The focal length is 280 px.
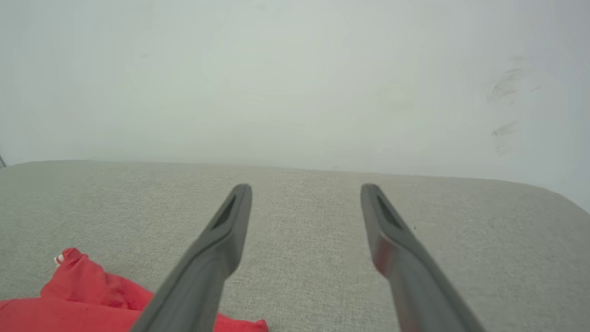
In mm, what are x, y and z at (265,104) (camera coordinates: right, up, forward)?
(-67, 142, 644)

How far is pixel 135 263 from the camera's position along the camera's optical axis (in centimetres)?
29.0

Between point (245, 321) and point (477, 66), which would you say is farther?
point (477, 66)

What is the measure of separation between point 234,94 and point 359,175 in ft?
1.178

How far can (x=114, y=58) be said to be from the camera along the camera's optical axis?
669mm

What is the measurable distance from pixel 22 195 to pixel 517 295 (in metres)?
0.668

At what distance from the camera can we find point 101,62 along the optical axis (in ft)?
2.232

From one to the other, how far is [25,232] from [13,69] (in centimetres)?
67.6

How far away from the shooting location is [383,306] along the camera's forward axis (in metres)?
0.230

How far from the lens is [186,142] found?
734 mm

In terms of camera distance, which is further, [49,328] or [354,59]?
[354,59]

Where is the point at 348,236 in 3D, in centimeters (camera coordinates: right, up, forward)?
(6.1, -8.0, 31.2)

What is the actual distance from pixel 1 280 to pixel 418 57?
0.693 m

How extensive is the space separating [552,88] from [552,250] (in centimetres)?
40.4

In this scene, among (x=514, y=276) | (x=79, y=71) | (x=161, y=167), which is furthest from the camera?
(x=79, y=71)

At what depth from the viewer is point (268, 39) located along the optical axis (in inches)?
22.83

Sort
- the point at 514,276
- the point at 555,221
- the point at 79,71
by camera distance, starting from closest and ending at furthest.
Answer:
1. the point at 514,276
2. the point at 555,221
3. the point at 79,71

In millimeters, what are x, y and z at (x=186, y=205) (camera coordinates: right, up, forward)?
(-148, -54, 381)

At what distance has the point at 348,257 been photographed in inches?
11.07

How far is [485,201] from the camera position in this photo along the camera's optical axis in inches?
14.52

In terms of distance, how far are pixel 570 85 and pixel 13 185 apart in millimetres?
1040

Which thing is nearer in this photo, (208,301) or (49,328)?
(208,301)

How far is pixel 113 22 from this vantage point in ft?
2.063
